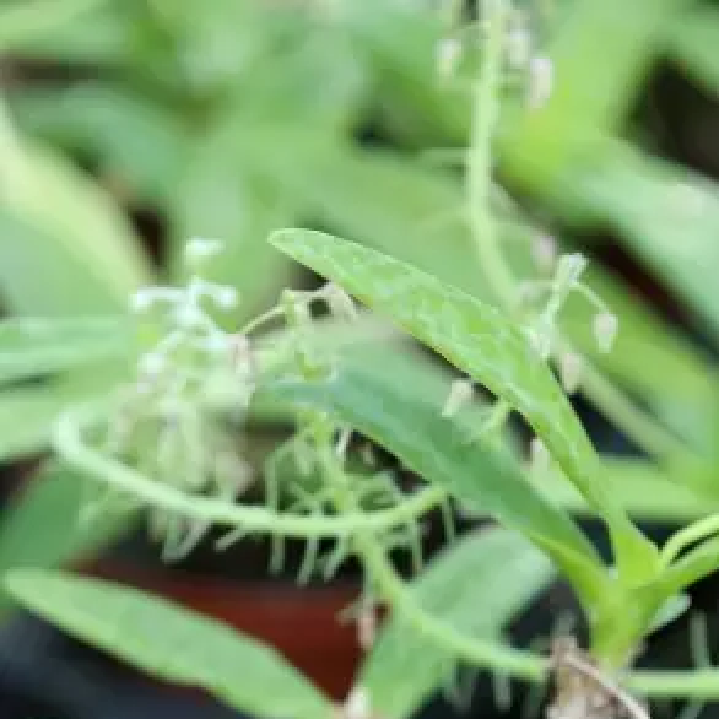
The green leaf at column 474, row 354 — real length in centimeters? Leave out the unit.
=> 7.1
